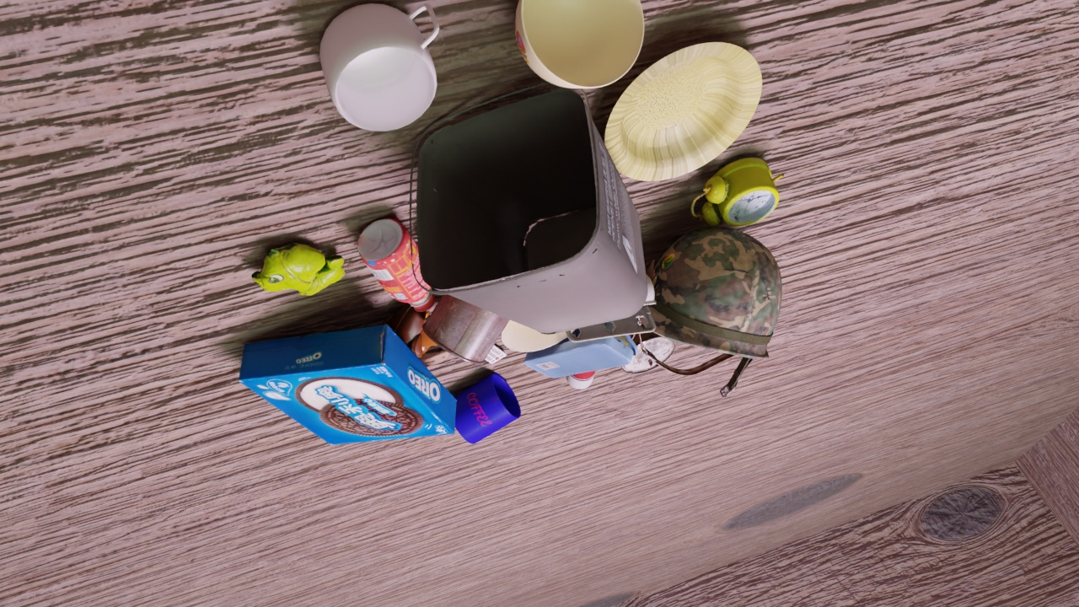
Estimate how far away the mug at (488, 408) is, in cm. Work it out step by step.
Endpoints: (455, 427), (514, 392)
Physical size ≈ 10.6 cm
Size in pixels = √((514 - 455)² + (427 - 392)²) = 69 px
Focal length ≈ 770 px
Distance = focal length · physical size / size in pixels = 770 · 10.6 / 69 = 118.3 cm
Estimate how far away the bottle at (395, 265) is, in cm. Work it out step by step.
Endpoints: (378, 219), (421, 312)
Physical size ≈ 12.0 cm
Size in pixels = √((421 - 378)² + (312 - 219)²) = 102 px
Distance = focal length · physical size / size in pixels = 770 · 12.0 / 102 = 90.6 cm
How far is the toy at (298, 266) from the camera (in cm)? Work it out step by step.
Endpoints: (262, 265), (345, 273)
Physical size ≈ 9.3 cm
Size in pixels = √((345 - 262)² + (273 - 265)²) = 83 px
Distance = focal length · physical size / size in pixels = 770 · 9.3 / 83 = 86.3 cm
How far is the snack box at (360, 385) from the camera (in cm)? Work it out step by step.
Endpoints: (251, 390), (432, 374)
Physical size ≈ 23.8 cm
Size in pixels = √((432 - 251)² + (390 - 374)²) = 182 px
Distance = focal length · physical size / size in pixels = 770 · 23.8 / 182 = 100.7 cm
